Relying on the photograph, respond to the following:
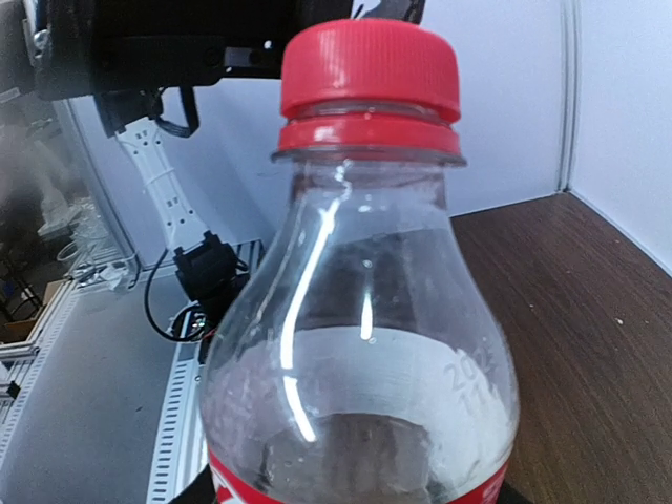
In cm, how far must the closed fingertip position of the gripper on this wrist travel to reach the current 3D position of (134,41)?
14.7

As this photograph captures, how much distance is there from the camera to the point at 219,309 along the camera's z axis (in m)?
0.516

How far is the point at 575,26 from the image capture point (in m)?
0.524

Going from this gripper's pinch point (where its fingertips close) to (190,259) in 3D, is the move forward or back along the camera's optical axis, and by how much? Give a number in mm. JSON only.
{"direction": "forward", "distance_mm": 356}

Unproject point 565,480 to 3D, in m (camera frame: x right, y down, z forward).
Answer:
(0.227, 0.234, 0.258)

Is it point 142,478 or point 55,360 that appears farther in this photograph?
point 55,360

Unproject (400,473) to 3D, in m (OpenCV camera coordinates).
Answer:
(0.010, 0.038, 0.051)

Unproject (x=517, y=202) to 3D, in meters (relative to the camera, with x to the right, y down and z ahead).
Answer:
(0.377, -0.102, 0.697)

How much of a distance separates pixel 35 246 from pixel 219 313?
3497mm

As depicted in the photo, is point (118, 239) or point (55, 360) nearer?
point (55, 360)

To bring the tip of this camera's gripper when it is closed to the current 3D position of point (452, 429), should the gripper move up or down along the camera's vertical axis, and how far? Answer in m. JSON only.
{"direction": "up", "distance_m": 0.023}

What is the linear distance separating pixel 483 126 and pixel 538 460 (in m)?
0.596

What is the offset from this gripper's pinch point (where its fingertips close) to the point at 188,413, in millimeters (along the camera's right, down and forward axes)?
(-202, 160, 314)

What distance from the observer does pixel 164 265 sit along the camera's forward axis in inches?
27.98

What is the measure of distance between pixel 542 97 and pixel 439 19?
0.285 m

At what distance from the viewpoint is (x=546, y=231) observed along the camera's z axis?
595 mm

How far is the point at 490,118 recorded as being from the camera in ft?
2.100

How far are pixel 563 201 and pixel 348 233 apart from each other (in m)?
0.783

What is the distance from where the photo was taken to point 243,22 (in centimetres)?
11.7

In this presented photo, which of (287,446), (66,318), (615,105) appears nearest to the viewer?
(287,446)

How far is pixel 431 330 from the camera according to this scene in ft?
0.198

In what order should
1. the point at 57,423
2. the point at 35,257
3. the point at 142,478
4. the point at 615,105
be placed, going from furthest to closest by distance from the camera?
the point at 35,257 → the point at 615,105 → the point at 57,423 → the point at 142,478

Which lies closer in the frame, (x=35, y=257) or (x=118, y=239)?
(x=118, y=239)

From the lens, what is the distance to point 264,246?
2.375ft

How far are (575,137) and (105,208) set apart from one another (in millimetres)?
1030

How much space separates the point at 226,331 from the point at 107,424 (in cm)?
50.7

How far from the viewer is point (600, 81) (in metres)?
0.527
